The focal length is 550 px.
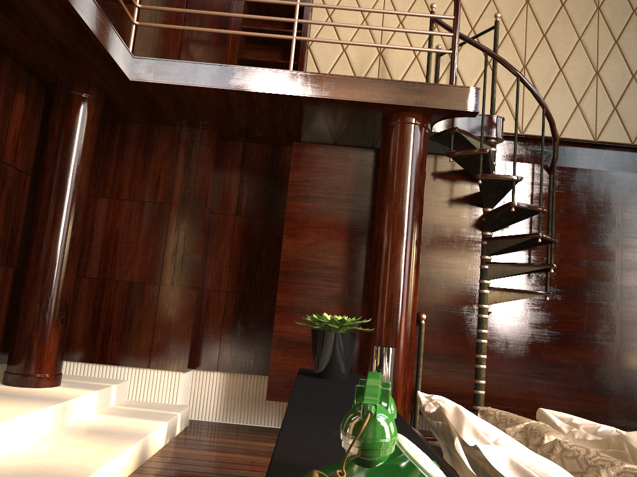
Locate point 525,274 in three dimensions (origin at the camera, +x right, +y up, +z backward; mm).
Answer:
(1417, -249, -3778)

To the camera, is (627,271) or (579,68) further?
(579,68)

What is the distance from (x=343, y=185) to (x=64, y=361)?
2385 millimetres

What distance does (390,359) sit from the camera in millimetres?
2091

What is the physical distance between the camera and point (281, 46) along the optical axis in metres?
4.63

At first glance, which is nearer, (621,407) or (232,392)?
(621,407)

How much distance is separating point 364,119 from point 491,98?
978 millimetres

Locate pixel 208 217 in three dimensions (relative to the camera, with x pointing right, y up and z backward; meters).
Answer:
(-0.84, 0.16, -4.24)

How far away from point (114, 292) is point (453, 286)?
244cm

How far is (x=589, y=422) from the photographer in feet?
5.06

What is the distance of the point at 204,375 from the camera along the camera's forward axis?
4.23 meters

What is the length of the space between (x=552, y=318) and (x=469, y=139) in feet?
4.39

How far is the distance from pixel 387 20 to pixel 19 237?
3.29m

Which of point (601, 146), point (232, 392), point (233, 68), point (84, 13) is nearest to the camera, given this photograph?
point (84, 13)

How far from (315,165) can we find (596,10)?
2.89 metres

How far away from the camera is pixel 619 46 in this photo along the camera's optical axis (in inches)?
182

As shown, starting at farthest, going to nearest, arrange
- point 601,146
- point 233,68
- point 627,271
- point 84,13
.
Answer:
point 601,146, point 627,271, point 233,68, point 84,13

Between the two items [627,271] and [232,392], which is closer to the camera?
[627,271]

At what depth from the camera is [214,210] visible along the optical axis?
4391 millimetres

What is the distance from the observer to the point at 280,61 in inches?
171

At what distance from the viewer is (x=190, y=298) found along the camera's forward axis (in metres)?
4.05

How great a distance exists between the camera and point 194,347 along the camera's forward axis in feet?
13.7

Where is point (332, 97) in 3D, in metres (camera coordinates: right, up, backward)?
(0.09, 0.88, -3.44)
